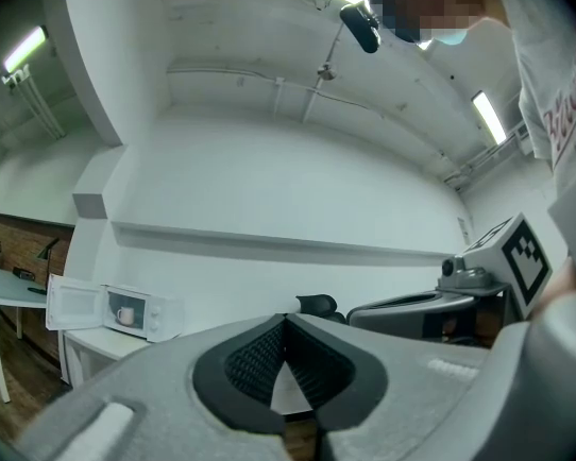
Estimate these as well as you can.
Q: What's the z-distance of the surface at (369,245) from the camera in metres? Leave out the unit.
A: 1.4
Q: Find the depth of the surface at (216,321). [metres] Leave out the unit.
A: 1.0
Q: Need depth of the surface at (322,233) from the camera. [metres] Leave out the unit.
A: 1.3
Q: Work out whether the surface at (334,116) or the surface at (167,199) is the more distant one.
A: surface at (334,116)
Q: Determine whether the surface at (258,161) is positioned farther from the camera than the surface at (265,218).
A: yep
